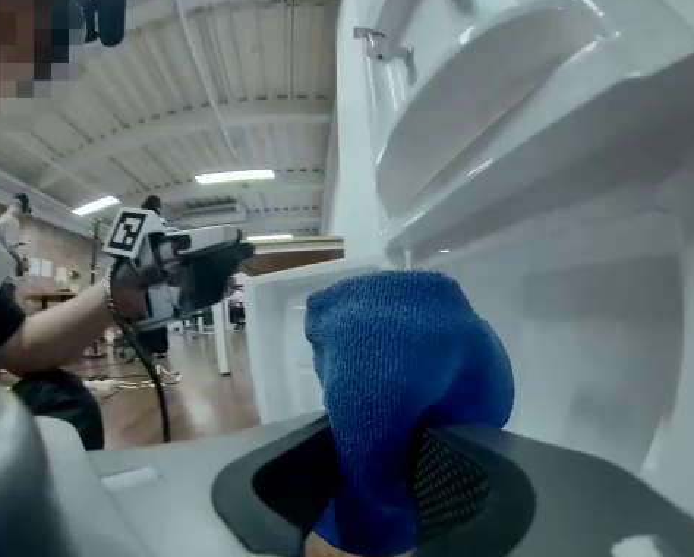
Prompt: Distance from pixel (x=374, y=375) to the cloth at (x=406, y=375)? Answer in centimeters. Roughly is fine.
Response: Approximately 1 centimeter.

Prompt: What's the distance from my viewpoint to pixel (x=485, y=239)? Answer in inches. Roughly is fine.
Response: Roughly 6 inches from the viewpoint.

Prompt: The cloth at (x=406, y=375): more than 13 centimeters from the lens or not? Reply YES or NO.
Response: NO

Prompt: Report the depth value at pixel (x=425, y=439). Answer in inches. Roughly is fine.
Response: Roughly 3 inches.

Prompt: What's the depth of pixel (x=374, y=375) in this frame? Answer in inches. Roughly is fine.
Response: 3 inches from the camera.

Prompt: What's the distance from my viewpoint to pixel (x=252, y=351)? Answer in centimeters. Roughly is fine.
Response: Approximately 39 centimeters.

